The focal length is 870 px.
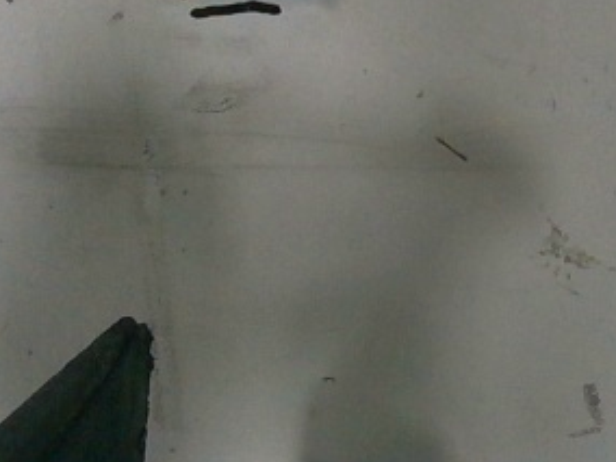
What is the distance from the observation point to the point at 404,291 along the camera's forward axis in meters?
0.140

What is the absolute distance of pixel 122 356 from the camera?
0.096 m

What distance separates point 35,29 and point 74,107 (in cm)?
1.5

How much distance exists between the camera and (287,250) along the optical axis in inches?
5.54

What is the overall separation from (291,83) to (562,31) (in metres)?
0.048

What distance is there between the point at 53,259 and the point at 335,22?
59 millimetres

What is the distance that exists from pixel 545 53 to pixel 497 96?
0.012 metres

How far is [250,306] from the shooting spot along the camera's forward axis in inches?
5.52

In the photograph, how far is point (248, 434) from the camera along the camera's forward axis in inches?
5.46

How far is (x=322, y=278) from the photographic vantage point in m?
0.140

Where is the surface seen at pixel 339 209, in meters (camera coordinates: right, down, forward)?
(0.005, -0.004, 0.141)

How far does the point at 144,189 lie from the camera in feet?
0.464

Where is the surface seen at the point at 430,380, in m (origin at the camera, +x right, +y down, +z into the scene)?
(0.020, 0.024, 0.139)

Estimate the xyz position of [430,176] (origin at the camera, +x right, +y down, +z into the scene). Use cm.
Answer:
(2.0, -0.9, 14.2)

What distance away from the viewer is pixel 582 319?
140 millimetres

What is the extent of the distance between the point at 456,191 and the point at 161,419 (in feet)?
0.191

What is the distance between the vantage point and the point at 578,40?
14.3 centimetres

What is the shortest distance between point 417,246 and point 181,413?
0.147 feet
